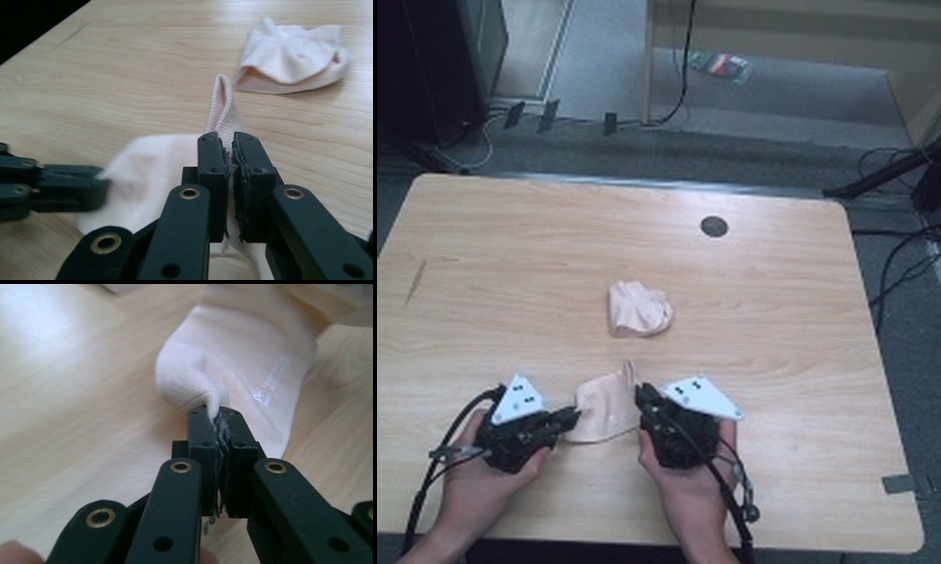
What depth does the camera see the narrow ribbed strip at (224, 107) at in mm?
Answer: 163
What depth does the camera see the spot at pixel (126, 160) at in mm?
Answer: 172
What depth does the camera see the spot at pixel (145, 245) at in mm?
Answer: 62
